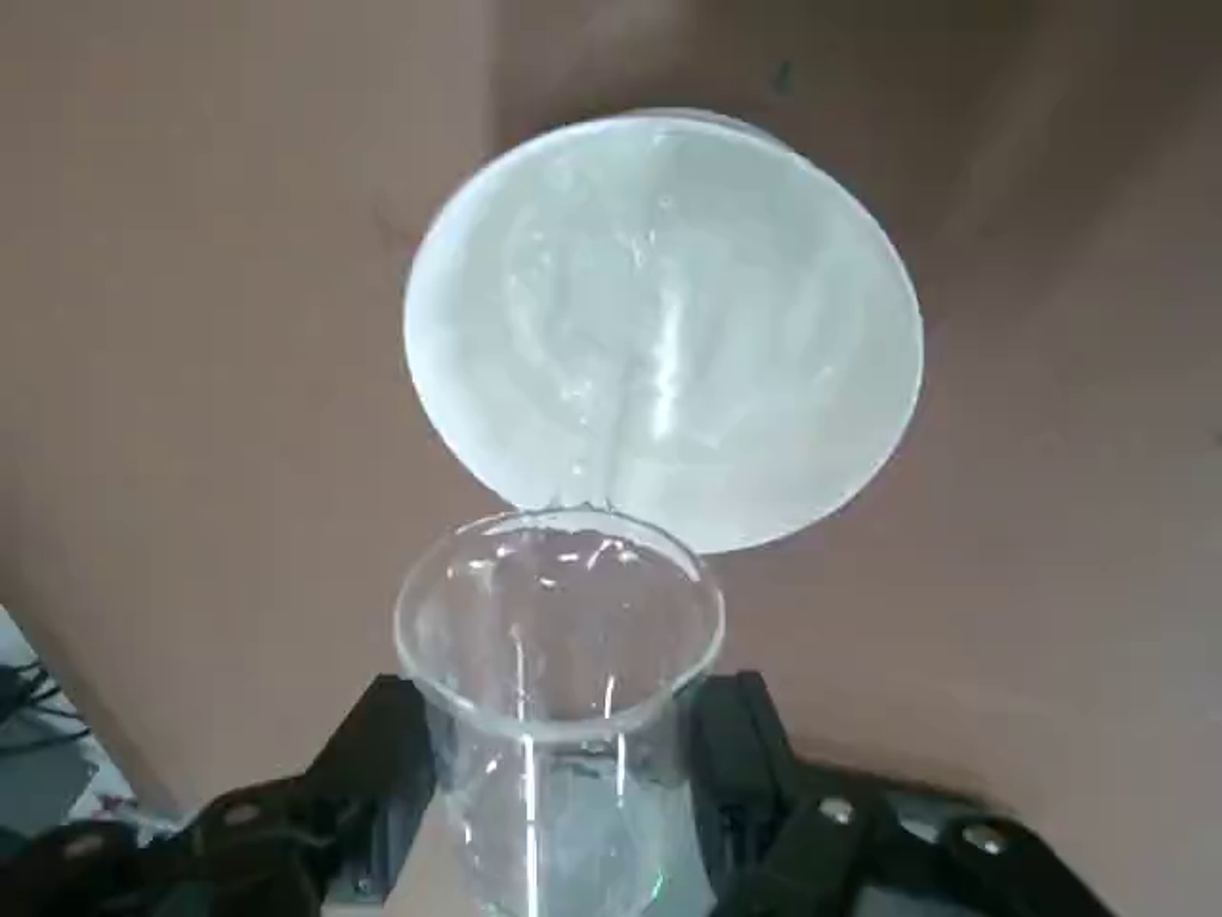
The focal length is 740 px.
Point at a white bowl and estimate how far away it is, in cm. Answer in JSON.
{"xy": [663, 323], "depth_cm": 19.7}
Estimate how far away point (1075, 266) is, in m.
0.18
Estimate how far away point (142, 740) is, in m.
0.49
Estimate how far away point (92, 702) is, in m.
0.46
